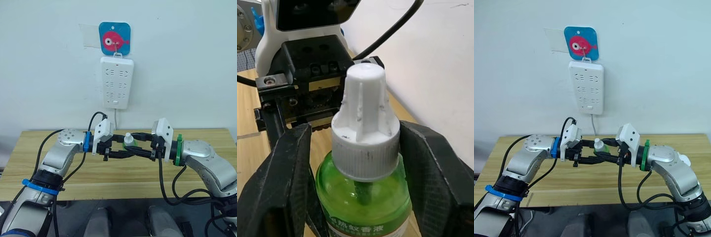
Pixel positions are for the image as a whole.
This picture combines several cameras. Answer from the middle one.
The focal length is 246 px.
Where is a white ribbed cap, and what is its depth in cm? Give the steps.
Pixel: (364, 124)
Edges: (365, 62), (365, 181)
Apparent size = 181 − 62 = 119 px
True size ≈ 4.6 cm
Depth = focal length × true size / apparent size = 246 × 4.6 / 119 = 9.5 cm
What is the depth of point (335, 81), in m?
0.139
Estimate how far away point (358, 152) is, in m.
0.090
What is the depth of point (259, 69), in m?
0.162
